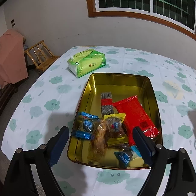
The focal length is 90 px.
(1) How far back from the lens is the long red packet near (134, 114) in inches?
Solution: The depth is 6.8 inches.
(2) How far back from the lens is the surface at (168, 86) in inches?
Solution: The depth is 10.9 inches.
(3) How far back from the lens is the yellow packet near (115, 128) in inches?
Solution: The depth is 6.1 inches.
(4) How far back from the lens is the green tissue pack near (86, 63) in inches?
Solution: The depth is 12.8 inches.
(5) How far back from the lens is the gold tin near (152, 96) in inches?
Solution: The depth is 8.1 inches.
(6) How far back from the lens is the grey-and-red bar near (106, 104) in inches?
Solution: The depth is 8.3 inches.
